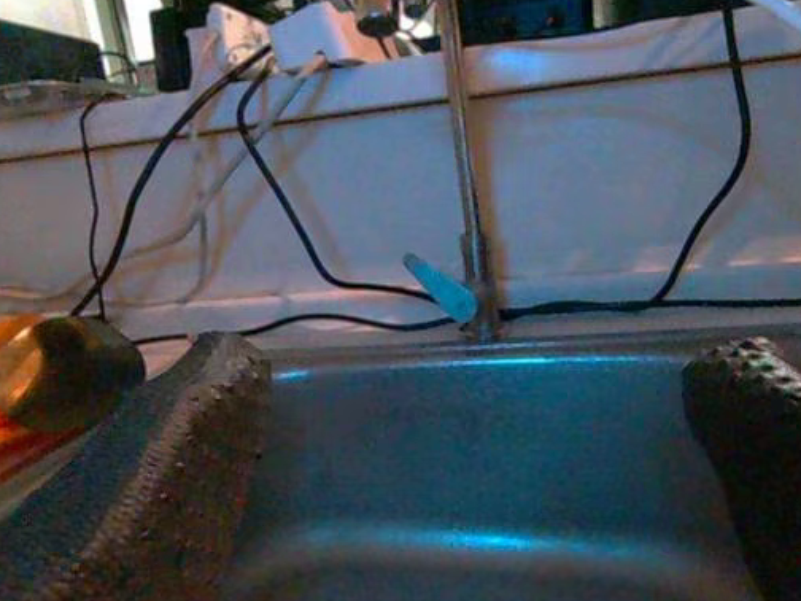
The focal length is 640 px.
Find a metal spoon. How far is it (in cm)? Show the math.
Pixel: (64, 371)
Edge pixels: (28, 326), (55, 429)
Size in pixels = sqrt((55 - 28)^2 + (429 - 326)^2) = 106 px
Real size: about 7.4 cm
Distance from the camera = focal length * real size / size in pixels = 640 * 7.4 / 106 = 44.7 cm
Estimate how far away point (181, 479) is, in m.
0.068
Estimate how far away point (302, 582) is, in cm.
52.3
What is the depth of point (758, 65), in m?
0.480
